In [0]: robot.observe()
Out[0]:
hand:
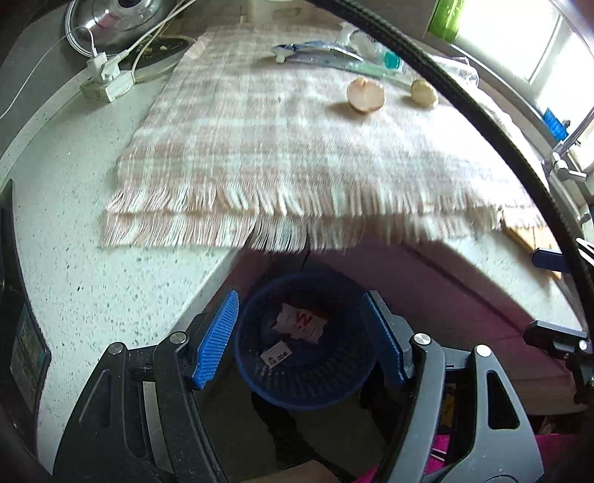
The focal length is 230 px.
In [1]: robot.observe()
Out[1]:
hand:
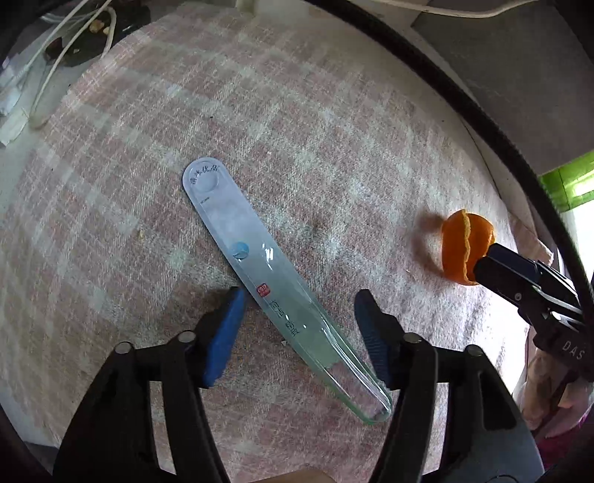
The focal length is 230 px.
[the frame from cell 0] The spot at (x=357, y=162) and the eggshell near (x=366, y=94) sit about 88 millimeters from each other.
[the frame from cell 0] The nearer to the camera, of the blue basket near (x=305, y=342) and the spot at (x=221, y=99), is the spot at (x=221, y=99).
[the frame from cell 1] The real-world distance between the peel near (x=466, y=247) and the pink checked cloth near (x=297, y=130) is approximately 189 millimeters.
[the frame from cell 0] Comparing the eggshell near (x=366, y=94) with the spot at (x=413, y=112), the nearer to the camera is the eggshell near (x=366, y=94).
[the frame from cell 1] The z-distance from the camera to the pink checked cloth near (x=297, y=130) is 193 millimeters.
